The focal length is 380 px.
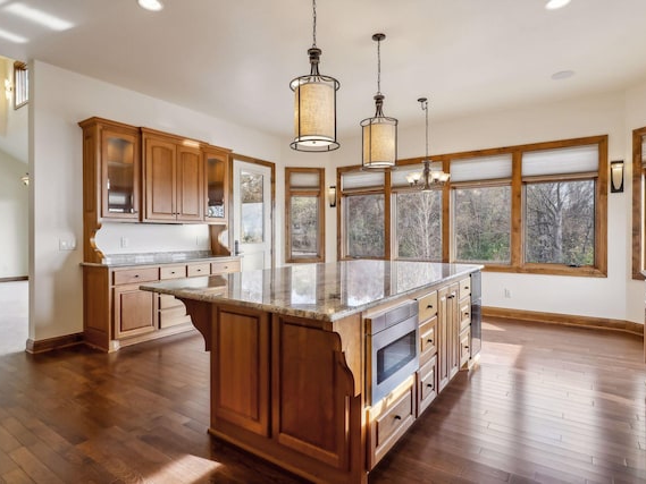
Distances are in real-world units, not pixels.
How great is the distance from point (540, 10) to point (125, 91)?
4258 mm

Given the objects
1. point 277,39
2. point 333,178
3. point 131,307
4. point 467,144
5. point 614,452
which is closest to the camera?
point 614,452

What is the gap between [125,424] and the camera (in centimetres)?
232

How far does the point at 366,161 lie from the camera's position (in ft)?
8.68

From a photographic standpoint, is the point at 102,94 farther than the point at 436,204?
No

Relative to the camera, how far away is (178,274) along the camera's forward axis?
433cm

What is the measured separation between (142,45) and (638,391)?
16.3 feet

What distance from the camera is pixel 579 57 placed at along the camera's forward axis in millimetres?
3725

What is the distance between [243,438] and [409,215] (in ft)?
16.0

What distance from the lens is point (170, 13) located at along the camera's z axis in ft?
9.53

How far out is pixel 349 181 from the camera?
676 centimetres

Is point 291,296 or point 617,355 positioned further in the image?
point 617,355

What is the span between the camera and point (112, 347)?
3775 mm

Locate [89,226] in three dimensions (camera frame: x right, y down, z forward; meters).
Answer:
(-2.49, -0.17, 3.98)

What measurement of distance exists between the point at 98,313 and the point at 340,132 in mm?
4417

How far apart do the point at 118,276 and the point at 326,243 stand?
3.81 m

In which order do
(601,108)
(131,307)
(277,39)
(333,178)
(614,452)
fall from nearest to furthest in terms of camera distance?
(614,452)
(277,39)
(131,307)
(601,108)
(333,178)

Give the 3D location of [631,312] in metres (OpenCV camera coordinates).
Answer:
(3.69, 0.84, 4.58)

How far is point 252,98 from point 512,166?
3.67m

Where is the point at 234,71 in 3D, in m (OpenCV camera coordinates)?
(-0.94, -1.80, 3.97)

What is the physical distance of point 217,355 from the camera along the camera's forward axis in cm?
210

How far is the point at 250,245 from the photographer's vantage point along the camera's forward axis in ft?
20.1

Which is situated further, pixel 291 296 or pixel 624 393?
pixel 624 393
